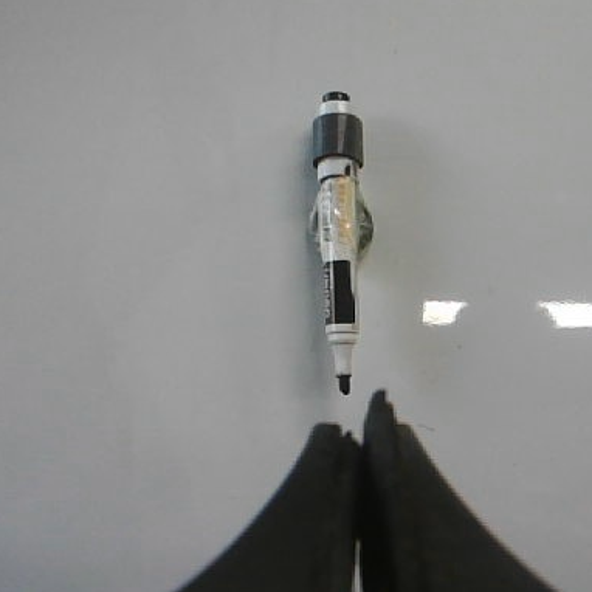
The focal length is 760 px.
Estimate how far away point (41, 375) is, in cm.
36.0
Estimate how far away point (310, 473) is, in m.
0.11
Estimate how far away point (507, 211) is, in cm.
36.4
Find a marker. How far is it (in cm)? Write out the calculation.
Pixel: (341, 227)
Endpoints: (341, 92), (341, 392)
Size in the image = 392 - 92 = 300 px
Actual size ≈ 13.7 cm
Depth = focal length · actual size / size in the image = 760 · 13.7 / 300 = 34.7 cm
